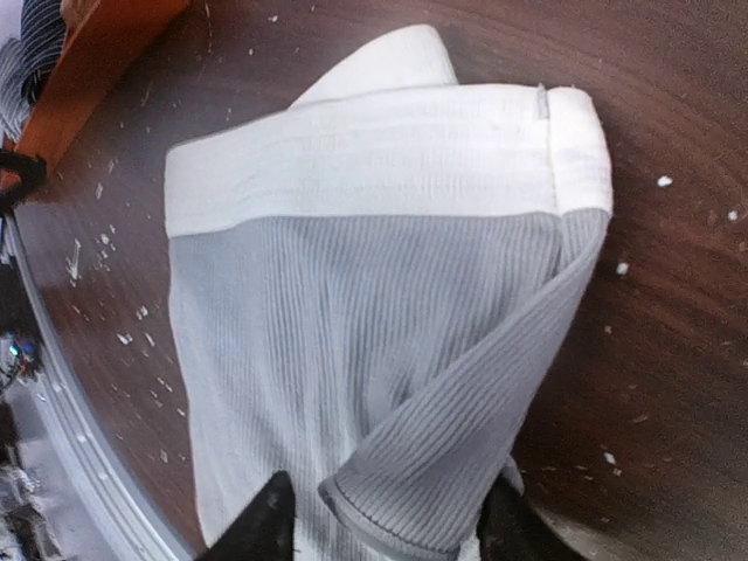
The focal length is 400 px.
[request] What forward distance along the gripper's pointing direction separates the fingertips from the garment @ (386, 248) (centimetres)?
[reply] 3.5 centimetres
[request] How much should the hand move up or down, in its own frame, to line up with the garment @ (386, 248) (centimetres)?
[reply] up 5.3 centimetres
